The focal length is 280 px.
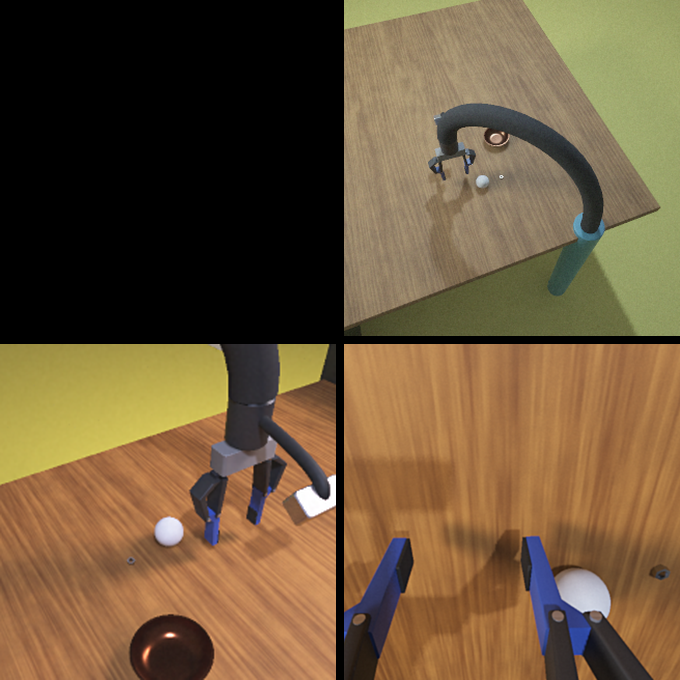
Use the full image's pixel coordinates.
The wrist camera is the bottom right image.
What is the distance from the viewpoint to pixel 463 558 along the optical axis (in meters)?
0.20

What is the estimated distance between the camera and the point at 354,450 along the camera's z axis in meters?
0.15

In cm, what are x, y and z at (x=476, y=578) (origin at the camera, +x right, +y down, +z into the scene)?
(-2.8, 4.9, 21.0)

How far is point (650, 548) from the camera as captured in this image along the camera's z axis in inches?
8.12

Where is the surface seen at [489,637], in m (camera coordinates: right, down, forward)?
(-0.021, 0.109, 0.251)

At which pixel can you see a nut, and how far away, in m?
(660, 572), 0.219 m

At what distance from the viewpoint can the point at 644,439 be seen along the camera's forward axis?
0.529 feet

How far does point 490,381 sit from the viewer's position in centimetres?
13.7

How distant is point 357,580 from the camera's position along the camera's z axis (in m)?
0.20

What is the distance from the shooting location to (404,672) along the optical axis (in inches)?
10.73

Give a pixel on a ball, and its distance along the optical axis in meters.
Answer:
(583,590), 0.182 meters

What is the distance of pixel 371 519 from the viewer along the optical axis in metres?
0.18
